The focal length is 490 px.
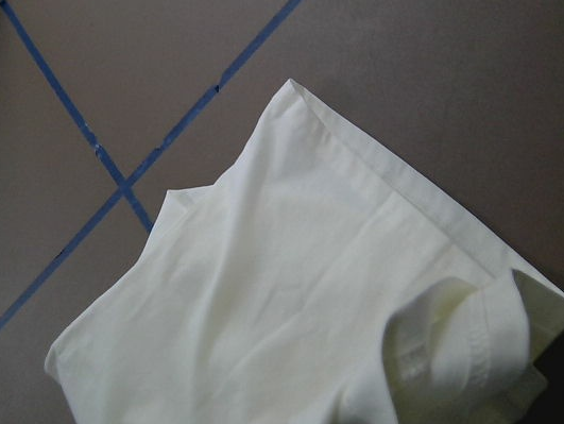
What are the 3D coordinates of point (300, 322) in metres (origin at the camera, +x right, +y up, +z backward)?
(0.013, -0.079, -0.353)

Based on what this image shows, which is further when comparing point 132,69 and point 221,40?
point 132,69

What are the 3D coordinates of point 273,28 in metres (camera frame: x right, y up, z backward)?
(-0.007, 0.157, -0.417)

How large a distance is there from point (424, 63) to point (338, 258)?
15.4 cm

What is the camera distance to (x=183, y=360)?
0.385m

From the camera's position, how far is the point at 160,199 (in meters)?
0.429

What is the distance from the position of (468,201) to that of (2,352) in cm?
44.3

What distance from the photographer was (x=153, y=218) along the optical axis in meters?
0.429

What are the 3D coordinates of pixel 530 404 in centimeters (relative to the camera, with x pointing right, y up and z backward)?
(14.1, -10.9, -28.6)

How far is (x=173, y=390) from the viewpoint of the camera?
383mm

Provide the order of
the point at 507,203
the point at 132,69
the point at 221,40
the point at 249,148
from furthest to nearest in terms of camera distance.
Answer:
the point at 132,69
the point at 221,40
the point at 249,148
the point at 507,203

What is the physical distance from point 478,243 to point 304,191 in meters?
0.126

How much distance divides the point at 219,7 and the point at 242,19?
0.032m

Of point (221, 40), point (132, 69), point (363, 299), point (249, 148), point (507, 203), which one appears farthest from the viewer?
point (132, 69)

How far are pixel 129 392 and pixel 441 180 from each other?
293 mm

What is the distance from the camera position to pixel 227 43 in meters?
0.435

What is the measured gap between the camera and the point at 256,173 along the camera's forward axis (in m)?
0.392

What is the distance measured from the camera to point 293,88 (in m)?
0.395

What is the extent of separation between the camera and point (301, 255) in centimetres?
36.3

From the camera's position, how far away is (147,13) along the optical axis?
48.7 centimetres

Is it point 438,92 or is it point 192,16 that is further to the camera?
point 192,16

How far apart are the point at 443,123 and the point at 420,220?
70mm

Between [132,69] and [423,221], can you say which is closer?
[423,221]
